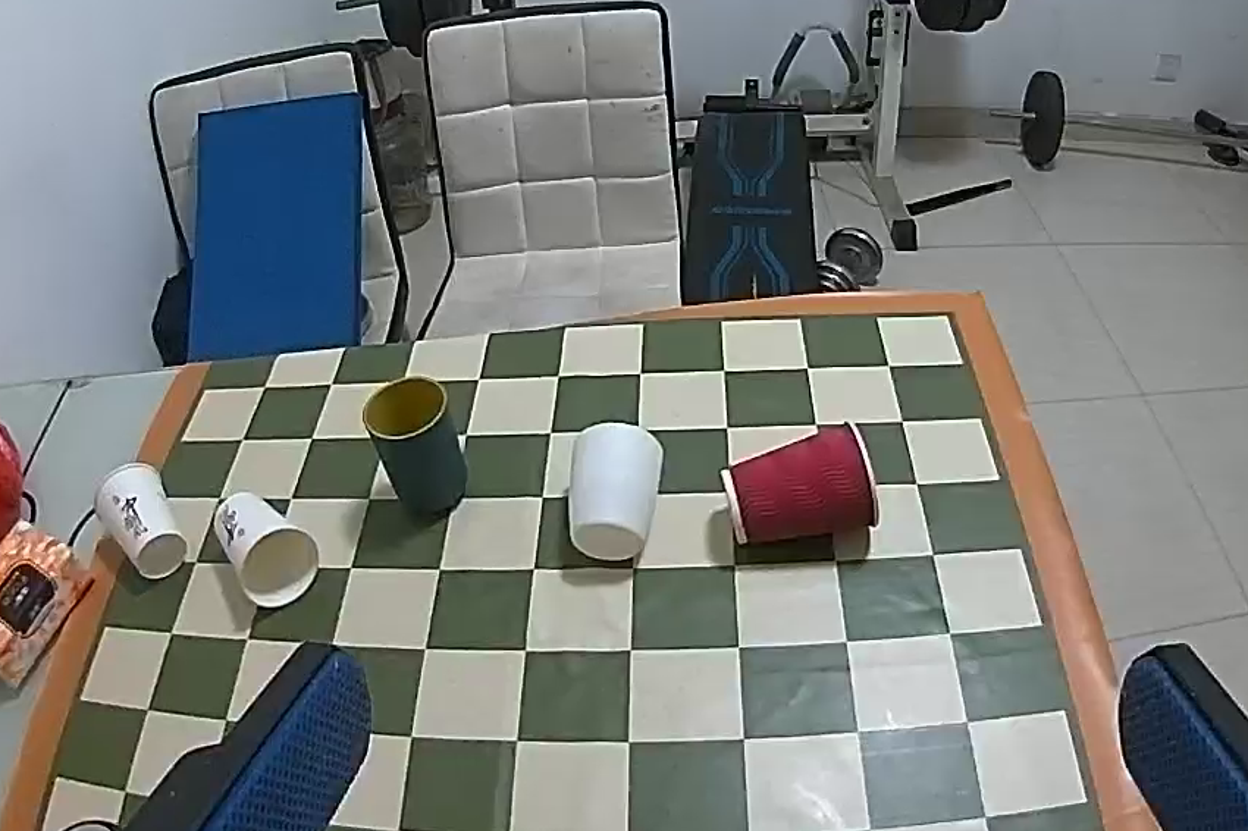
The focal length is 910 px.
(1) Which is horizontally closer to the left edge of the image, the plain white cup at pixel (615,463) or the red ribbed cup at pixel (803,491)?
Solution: the plain white cup
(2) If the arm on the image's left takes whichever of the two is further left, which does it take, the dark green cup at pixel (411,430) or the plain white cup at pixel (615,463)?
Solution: the dark green cup
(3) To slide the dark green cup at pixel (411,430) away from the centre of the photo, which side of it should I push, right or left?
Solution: right
